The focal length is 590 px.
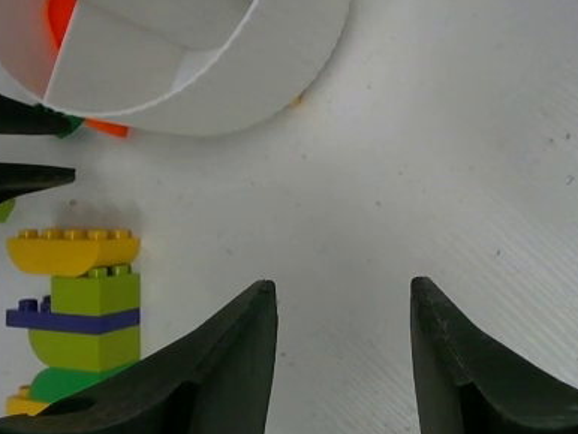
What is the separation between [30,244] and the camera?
1.090 feet

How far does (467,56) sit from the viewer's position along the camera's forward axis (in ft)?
0.857

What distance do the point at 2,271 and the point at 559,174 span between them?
1.071 ft

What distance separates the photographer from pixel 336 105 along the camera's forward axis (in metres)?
0.289

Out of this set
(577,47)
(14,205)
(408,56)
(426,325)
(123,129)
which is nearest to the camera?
(426,325)

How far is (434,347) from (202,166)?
242mm

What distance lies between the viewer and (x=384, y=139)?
0.914 ft

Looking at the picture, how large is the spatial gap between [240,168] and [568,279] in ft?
0.554

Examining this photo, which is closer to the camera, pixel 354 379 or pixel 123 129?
pixel 354 379

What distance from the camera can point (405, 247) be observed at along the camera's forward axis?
274mm

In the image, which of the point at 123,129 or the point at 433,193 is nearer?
the point at 433,193

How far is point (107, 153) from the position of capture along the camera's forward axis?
349mm

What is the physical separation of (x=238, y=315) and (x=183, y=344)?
0.016 m

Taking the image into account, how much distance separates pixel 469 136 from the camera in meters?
0.261

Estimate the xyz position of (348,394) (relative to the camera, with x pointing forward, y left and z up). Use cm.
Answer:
(28.7, -2.9, -8.6)

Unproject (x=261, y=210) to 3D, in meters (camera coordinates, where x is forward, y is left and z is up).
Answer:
(0.307, 0.013, 0.003)

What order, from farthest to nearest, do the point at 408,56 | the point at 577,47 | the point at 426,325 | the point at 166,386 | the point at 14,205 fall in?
1. the point at 14,205
2. the point at 408,56
3. the point at 577,47
4. the point at 426,325
5. the point at 166,386

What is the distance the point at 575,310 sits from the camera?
9.50 inches

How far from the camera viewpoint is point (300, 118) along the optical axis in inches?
11.70

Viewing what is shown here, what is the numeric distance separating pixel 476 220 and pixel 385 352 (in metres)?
0.076

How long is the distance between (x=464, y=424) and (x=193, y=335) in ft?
0.185

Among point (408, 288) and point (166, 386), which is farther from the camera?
point (408, 288)

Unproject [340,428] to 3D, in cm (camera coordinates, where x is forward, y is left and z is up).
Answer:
(28.9, -2.6, -10.4)
